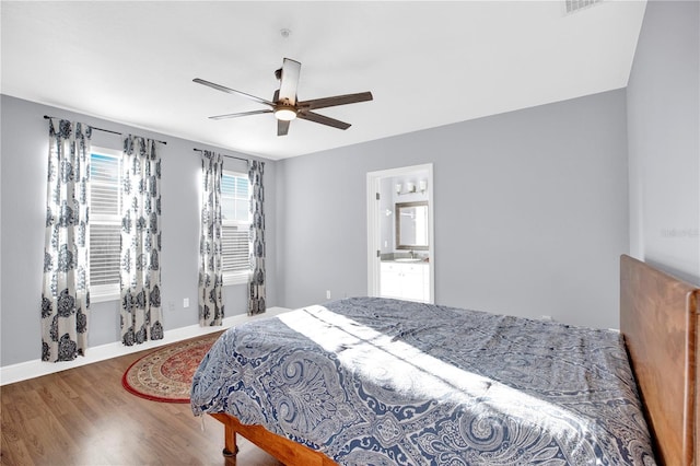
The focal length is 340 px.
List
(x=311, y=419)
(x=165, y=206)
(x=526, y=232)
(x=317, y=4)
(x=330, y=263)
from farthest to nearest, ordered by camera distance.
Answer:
1. (x=330, y=263)
2. (x=165, y=206)
3. (x=526, y=232)
4. (x=317, y=4)
5. (x=311, y=419)

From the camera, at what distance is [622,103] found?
313cm

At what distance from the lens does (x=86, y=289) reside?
363cm

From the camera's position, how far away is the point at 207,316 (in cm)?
473

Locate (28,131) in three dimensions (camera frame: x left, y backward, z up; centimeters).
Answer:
(317, -337, 100)

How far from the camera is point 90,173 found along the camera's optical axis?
3.76 metres

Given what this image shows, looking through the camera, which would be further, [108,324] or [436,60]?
[108,324]

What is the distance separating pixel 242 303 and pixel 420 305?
350 cm

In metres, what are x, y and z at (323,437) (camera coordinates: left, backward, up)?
(0.12, -1.47, -0.88)

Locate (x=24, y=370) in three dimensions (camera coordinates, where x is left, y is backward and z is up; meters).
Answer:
(3.13, -3.28, -1.32)

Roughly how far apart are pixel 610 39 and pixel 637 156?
2.85 ft

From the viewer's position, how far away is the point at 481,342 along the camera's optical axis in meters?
1.80

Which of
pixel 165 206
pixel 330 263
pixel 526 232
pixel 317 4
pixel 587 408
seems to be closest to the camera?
pixel 587 408

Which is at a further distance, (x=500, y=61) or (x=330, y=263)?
(x=330, y=263)

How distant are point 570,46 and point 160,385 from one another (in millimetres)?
4347

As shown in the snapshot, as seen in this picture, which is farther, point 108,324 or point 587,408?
point 108,324

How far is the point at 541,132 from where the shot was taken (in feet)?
11.6

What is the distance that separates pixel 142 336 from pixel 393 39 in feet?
13.5

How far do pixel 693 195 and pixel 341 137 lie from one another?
386 cm

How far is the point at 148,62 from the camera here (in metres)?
2.63

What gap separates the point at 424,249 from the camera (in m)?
6.43

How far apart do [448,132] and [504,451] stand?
12.1ft

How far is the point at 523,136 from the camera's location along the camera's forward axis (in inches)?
143
